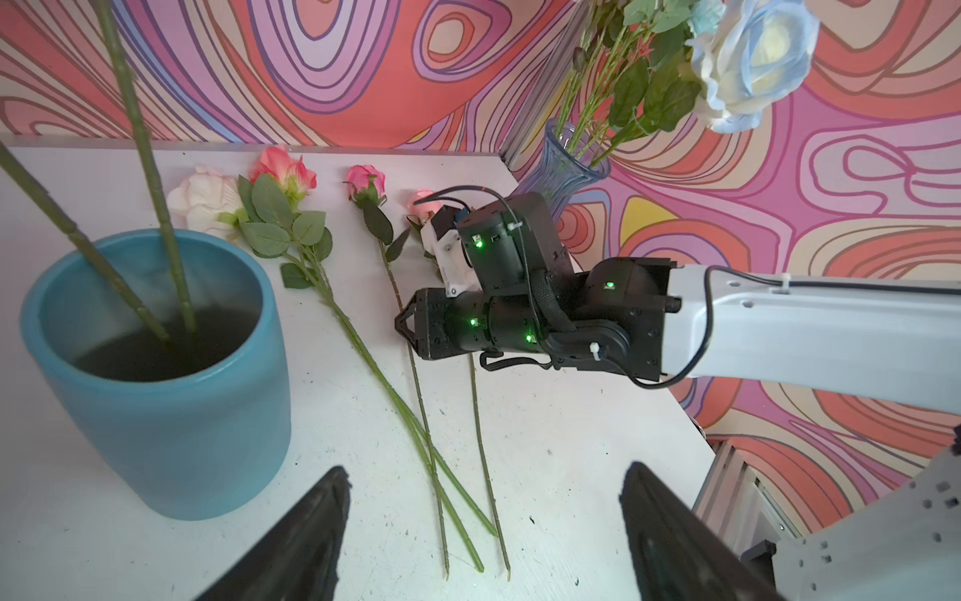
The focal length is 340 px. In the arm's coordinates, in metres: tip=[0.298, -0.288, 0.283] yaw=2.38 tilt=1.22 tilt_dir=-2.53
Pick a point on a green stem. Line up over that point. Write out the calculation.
Green stem: pixel (148, 318)
Spot straight below the gripper: (325, 565)
Error right in the picture ≈ -0.121 m
Error up in the picture ≈ 0.067 m
Picture right, in the arm's axes = (cos(yaw), sin(yaw)) = (cos(2.38), sin(2.38)) = (-0.724, 0.690)
Picture up, in the arm's axes = (-sin(yaw), cos(yaw)) = (-0.690, -0.724)
Move = error right * picture right + error up * picture up = -0.121 * (-0.724, 0.690) + 0.067 * (-0.690, -0.724) = (0.041, -0.132) m
Target = tip + move = (0.298, -0.288) + (0.041, -0.132) = (0.339, -0.420) m
Length of the move = sqrt(0.041^2 + (-0.132)^2) = 0.138 m
Lined up already (within 0.02 m)? 0.138 >= 0.02, so no
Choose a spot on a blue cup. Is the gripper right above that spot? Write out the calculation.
Blue cup: pixel (191, 436)
Spot straight below the gripper: (325, 565)
Error right in the picture ≈ -0.090 m
Error up in the picture ≈ 0.029 m
Picture right, in the arm's axes = (cos(yaw), sin(yaw)) = (cos(2.38), sin(2.38)) = (-0.724, 0.690)
Picture up, in the arm's axes = (-sin(yaw), cos(yaw)) = (-0.690, -0.724)
Move = error right * picture right + error up * picture up = -0.090 * (-0.724, 0.690) + 0.029 * (-0.690, -0.724) = (0.045, -0.083) m
Target = tip + move = (0.298, -0.288) + (0.045, -0.083) = (0.343, -0.371) m
Length of the move = sqrt(0.045^2 + (-0.083)^2) = 0.094 m
Lined up (within 0.02 m)? 0.094 >= 0.02, so no
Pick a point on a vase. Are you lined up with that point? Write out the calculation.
Vase: pixel (562, 174)
Spot straight below the gripper: (325, 565)
Error right in the picture ≈ 0.145 m
Error up in the picture ≈ 0.352 m
Picture right, in the arm's axes = (cos(yaw), sin(yaw)) = (cos(2.38), sin(2.38)) = (-0.724, 0.690)
Picture up, in the arm's axes = (-sin(yaw), cos(yaw)) = (-0.690, -0.724)
Move = error right * picture right + error up * picture up = 0.145 * (-0.724, 0.690) + 0.352 * (-0.690, -0.724) = (-0.348, -0.155) m
Target = tip + move = (0.298, -0.288) + (-0.348, -0.155) = (-0.050, -0.443) m
Length of the move = sqrt((-0.348)^2 + (-0.155)^2) = 0.381 m
Lined up (within 0.02 m)? 0.381 >= 0.02, so no
